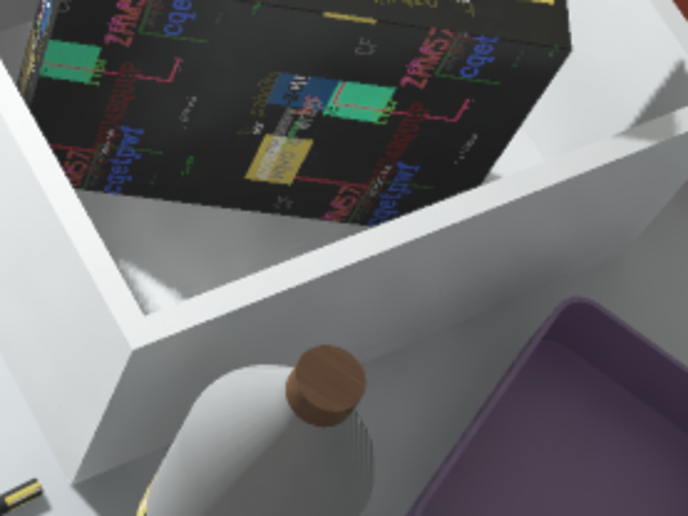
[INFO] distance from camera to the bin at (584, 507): 1.19 metres
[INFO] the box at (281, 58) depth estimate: 1.08 metres
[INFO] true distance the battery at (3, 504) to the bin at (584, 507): 0.34 metres
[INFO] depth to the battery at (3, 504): 1.07 metres
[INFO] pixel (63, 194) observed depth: 0.99 metres
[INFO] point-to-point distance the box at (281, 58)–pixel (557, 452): 0.30 metres
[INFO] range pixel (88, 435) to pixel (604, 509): 0.32 metres
